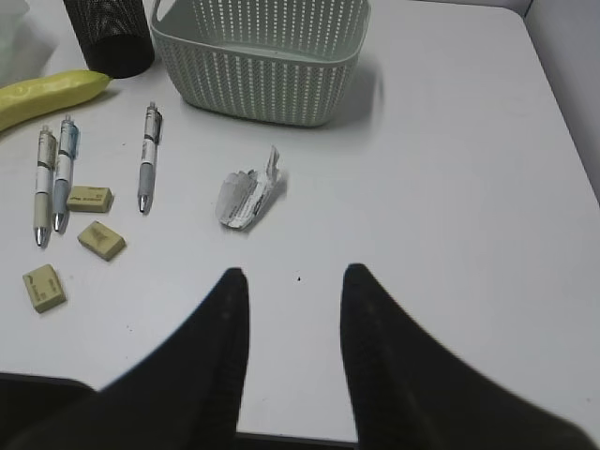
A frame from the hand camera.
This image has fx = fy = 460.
how far is it point 232,54 to the waste paper at 246,196
[cm] Answer: 12.5 cm.
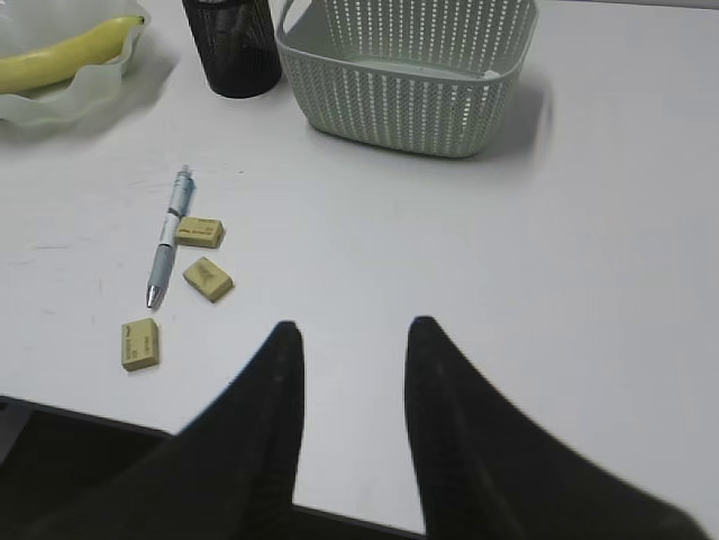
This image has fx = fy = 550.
how far is it point 218,376 to the erasers at 210,278
[cm] Answer: 7.3 cm.
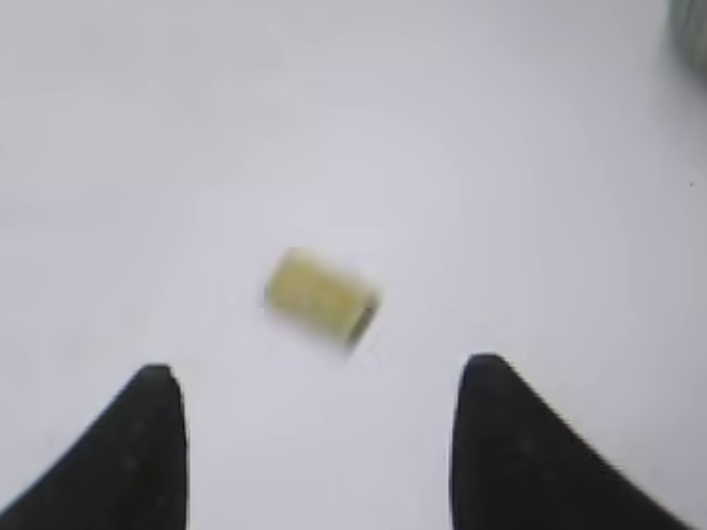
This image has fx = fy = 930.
how far is it point 154,215 to the eraser at 322,299
[cm] Answer: 6.5 cm.
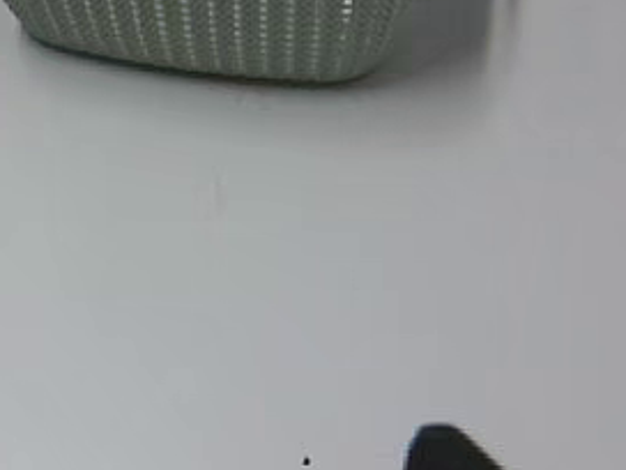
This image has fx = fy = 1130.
how far is it point 97,459 to point 617,44
[cm] Answer: 28.6 cm.
